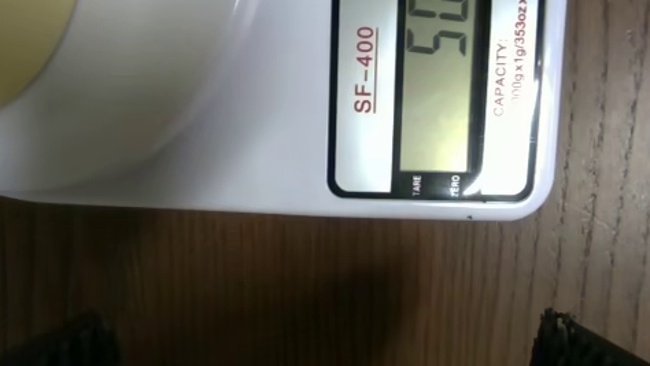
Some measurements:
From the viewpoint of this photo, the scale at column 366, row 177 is 12 centimetres away.
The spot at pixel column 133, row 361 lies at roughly 16 centimetres from the camera.
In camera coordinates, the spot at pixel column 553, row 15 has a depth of 12 centimetres.
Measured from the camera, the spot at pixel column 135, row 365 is 16 centimetres away.
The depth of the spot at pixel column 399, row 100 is 12 centimetres.
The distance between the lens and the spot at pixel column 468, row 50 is 12 centimetres.
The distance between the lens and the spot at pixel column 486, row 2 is 12 centimetres.
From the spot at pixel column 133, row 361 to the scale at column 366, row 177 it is 11 centimetres.
